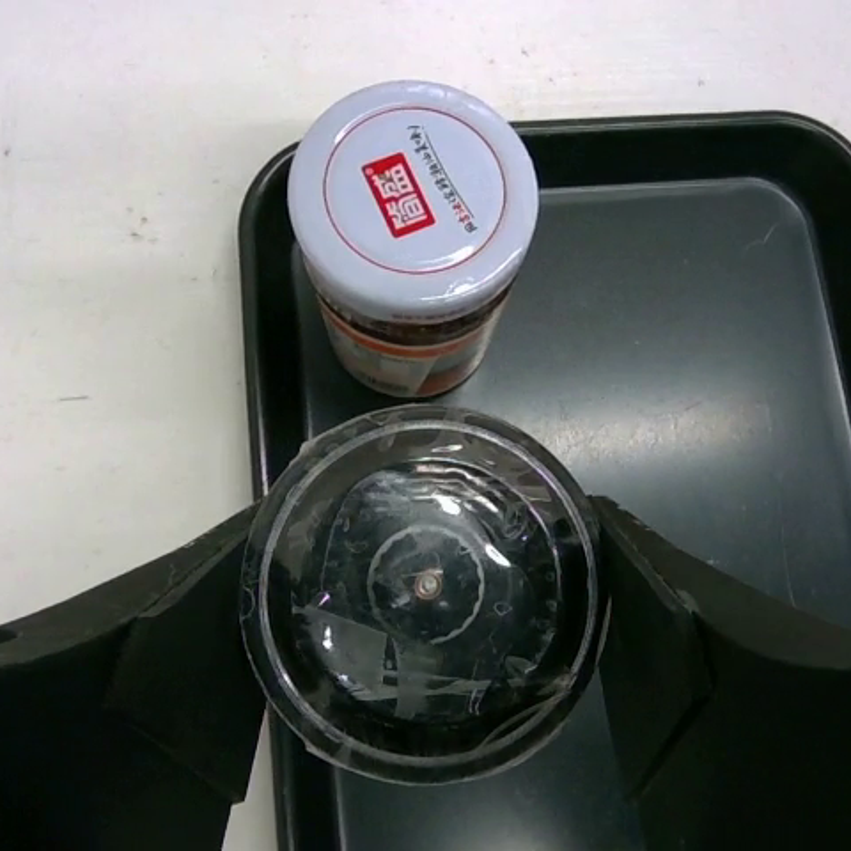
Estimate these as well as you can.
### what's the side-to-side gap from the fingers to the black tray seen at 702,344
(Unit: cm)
10.1 cm to the right.

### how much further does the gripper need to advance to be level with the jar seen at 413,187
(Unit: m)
Approximately 0.071 m.

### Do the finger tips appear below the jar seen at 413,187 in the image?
Yes.

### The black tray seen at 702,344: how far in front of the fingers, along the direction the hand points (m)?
Approximately 0.117 m.

